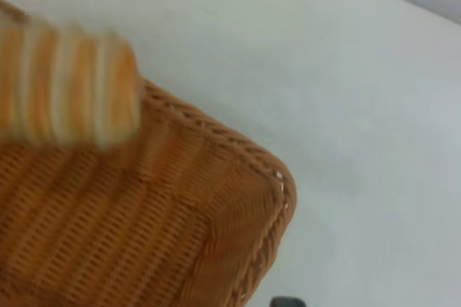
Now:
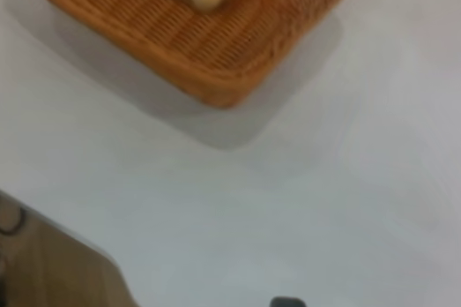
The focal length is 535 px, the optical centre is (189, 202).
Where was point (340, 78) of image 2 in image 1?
[274, 287]
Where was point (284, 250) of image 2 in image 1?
out of view
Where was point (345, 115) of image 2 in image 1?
out of view
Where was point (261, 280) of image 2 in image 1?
out of view
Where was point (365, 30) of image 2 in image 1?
[295, 214]
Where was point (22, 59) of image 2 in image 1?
out of view
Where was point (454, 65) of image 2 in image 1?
[394, 249]
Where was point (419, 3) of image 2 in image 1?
[351, 167]
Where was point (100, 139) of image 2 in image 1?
out of view
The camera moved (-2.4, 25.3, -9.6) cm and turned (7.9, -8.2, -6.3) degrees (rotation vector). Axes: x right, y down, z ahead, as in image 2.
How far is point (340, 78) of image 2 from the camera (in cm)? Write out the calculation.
Match in image 1: (274, 287)
Lens distortion: small
Without the rotation = (274, 287) rotated by (-7.9, 8.2, 6.3) degrees = (344, 383)
Shift in y = 383 - 78 = 305 px
Pixels from centre = 383 - 202 = 181 px
Depth = (focal length · move down - pixels from centre · move ahead) / shift = (535 · 25.3 - 181 · (-9.6)) / 305 = (13535.5 - (-1737.6)) / 305 = 15273.1 / 305 = 50.1 cm
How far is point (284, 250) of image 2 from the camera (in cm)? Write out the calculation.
Match in image 1: out of view, so can't triangulate
Estimated depth ≈ 43.0 cm
